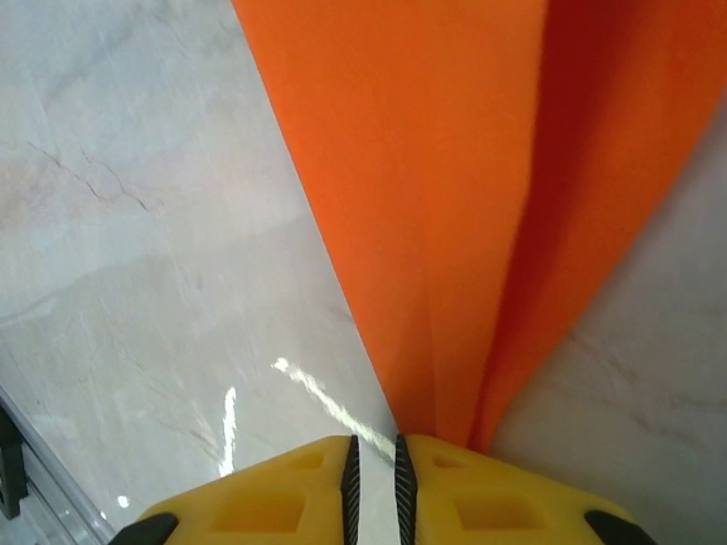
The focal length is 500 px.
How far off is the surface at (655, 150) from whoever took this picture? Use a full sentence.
From where the picture was taken, the surface at (655, 150) is about 0.057m away.
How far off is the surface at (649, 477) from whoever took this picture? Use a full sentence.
From where the picture was taken, the surface at (649, 477) is about 0.067m away.
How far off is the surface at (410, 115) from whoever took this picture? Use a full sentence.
From where the picture was taken, the surface at (410, 115) is about 0.076m away.
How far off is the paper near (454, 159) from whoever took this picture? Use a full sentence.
From where the picture was taken, the paper near (454, 159) is about 0.074m away.
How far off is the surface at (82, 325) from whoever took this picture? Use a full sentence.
From where the picture was taken, the surface at (82, 325) is about 0.179m away.
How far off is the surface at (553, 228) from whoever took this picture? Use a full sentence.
From where the picture was taken, the surface at (553, 228) is about 0.067m away.
